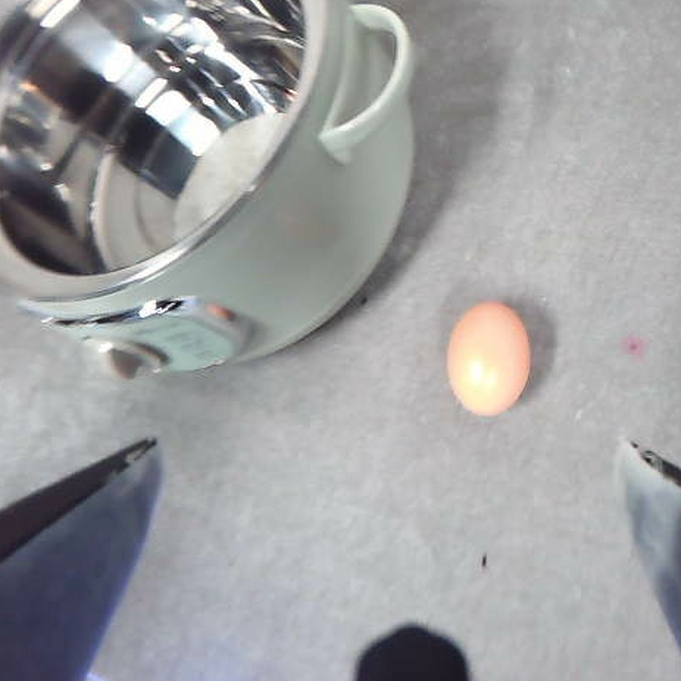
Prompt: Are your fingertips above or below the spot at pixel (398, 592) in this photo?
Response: Above.

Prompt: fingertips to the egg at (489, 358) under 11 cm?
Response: Nope.

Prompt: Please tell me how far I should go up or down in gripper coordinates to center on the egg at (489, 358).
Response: 6.0 cm down.

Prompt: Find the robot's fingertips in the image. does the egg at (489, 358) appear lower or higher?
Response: Higher.

